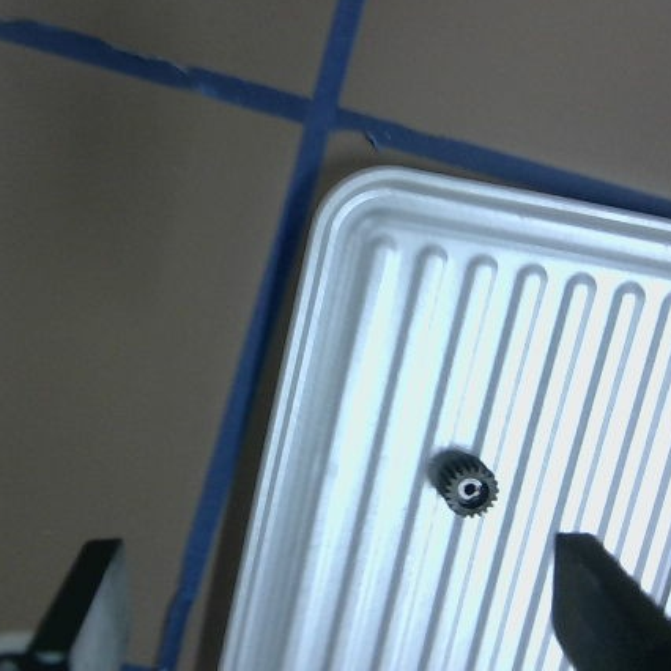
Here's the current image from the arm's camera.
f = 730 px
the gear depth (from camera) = 11.4 in
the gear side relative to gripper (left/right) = Right
